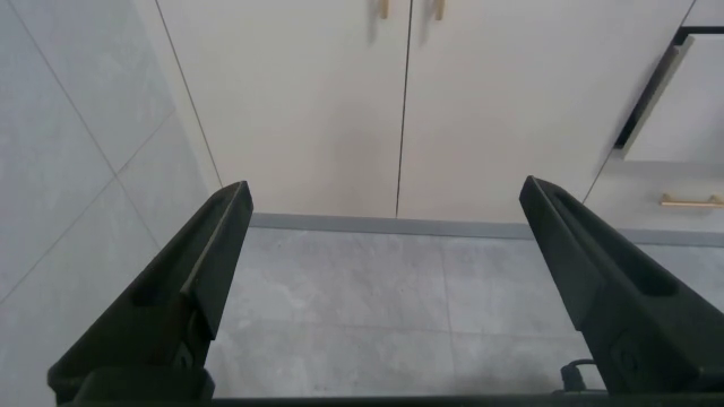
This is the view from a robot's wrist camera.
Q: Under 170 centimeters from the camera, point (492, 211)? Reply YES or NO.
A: YES
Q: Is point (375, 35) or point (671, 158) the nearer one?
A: point (375, 35)
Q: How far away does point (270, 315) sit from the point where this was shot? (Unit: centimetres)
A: 79.9 centimeters
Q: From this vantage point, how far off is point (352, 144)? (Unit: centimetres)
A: 73.7 centimeters
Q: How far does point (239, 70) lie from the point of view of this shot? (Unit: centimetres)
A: 63.7 centimeters
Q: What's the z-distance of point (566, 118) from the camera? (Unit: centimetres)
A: 66.8 centimeters
